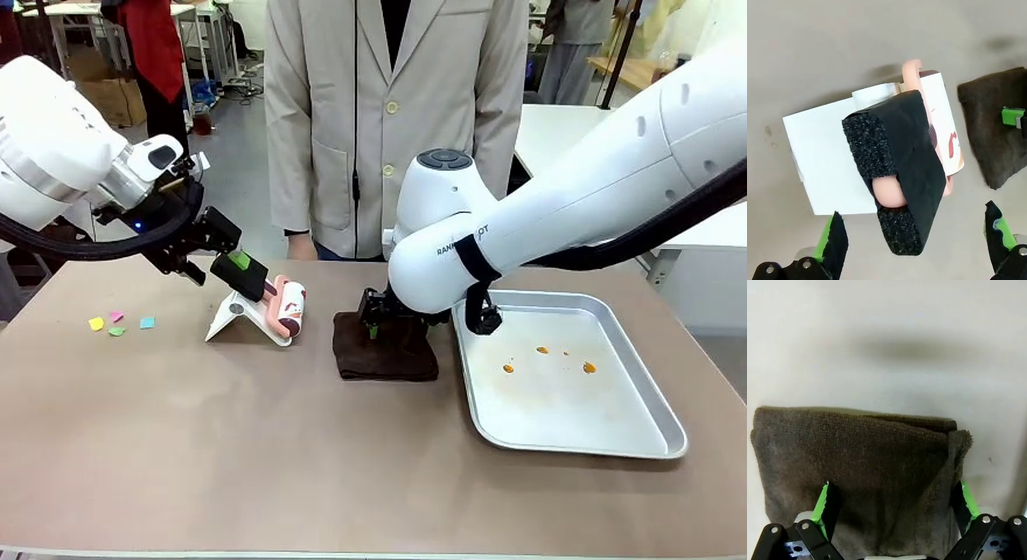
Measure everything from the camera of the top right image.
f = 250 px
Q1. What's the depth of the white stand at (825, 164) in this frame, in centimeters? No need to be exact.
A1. around 22 centimeters

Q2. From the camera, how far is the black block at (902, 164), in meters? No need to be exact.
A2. around 0.12 meters

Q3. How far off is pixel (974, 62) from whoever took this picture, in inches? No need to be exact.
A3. around 13 inches

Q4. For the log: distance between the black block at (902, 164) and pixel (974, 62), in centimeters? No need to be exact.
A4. around 26 centimeters

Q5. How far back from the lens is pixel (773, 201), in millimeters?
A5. around 228 millimeters

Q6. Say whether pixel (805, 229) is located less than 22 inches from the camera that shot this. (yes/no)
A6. yes

